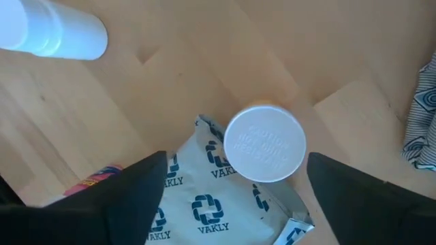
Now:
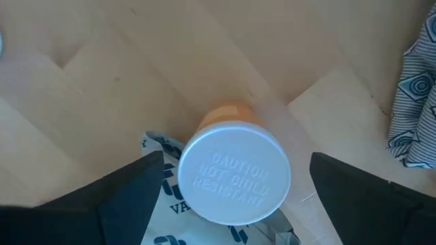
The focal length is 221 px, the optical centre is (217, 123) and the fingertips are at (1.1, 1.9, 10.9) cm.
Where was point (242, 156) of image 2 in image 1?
[271, 130]
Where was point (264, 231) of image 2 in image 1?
[282, 207]
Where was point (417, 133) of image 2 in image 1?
[427, 139]
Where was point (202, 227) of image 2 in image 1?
[233, 190]
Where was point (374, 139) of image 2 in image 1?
[390, 143]
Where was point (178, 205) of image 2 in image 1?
[217, 171]
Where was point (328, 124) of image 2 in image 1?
[348, 125]
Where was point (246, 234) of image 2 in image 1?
[267, 204]
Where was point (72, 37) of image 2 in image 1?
[153, 42]
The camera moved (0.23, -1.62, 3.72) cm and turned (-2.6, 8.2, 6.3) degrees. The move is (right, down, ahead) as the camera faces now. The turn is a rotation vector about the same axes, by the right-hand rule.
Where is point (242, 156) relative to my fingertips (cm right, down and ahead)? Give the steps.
Match in image 1: (271, 130)
Lens distortion: small
With the camera's turn undone = (271, 130) rotated by (2.6, -8.2, -6.3) degrees = (238, 116)
Disparity in y = 116 − 156 = -40 px
Pixels from centre = 116 − 123 = -7 px
Depth = (focal length × move down − pixels from centre × move ahead) / disparity = (221 × (-1.62) − (-7) × 3.72) / (-40) = (-358.02 − (-26.04)) / (-40) = -331.98 / (-40) = 8.3 cm
Right of the camera = (x − centre x) × depth / focal length = (242 − 217) × 8.3 / 221 = 0.9 cm
Down from the camera = (y − centre y) × depth / focal length = (156 − 123) × 8.3 / 221 = 1.2 cm
Offset = (right, down, depth) − fingertips = (0.9, 1.2, 8.3) − (1.1, 1.9, 10.9) = (-0.2, -0.7, -2.6) cm
Would the fingertips close on that exact spot? maybe
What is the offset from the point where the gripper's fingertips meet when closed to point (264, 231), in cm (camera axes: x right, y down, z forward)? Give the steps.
Match in image 1: (282, 207)
Lens distortion: small
With the camera's turn undone = (282, 207) rotated by (2.6, -8.2, -6.3) degrees = (256, 188)
Disparity in y = 188 − 231 = -43 px
Pixels from centre = 188 − 123 = 65 px
Depth = (focal length × move down − pixels from centre × move ahead) / disparity = (221 × (-1.62) − 65 × 3.72) / (-43) = (-358.02 − 241.8) / (-43) = -599.82 / (-43) = 13.9 cm
Right of the camera = (x − centre x) × depth / focal length = (264 − 217) × 13.9 / 221 = 3.0 cm
Down from the camera = (y − centre y) × depth / focal length = (231 − 123) × 13.9 / 221 = 6.8 cm
Offset = (right, down, depth) − fingertips = (3.0, 6.8, 13.9) − (1.1, 1.9, 10.9) = (1.9, 4.9, 3.0) cm
Would the fingertips close on that exact spot? no
